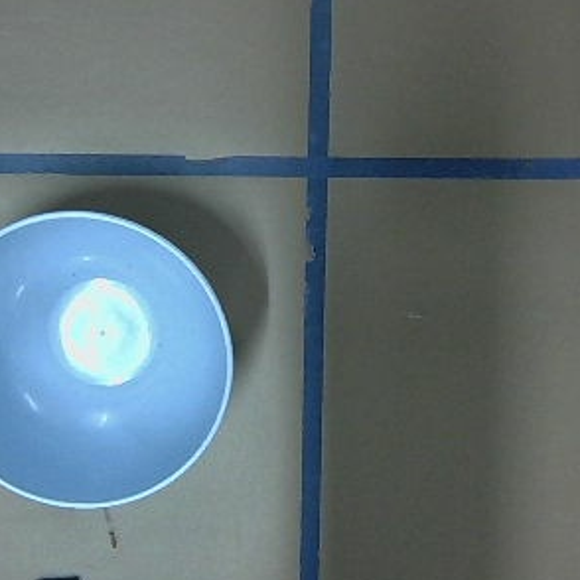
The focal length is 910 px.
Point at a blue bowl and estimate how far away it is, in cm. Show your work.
Position in the image: (79, 340)
Edges: (78, 212), (78, 506)
Size in the image = 506 - 212 = 294 px
Physical size ~ 13.5 cm
Depth = focal length * physical size / size in the image = 910 * 13.5 / 294 = 41.8 cm
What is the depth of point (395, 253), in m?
0.45
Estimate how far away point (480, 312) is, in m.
0.46
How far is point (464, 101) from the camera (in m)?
0.44
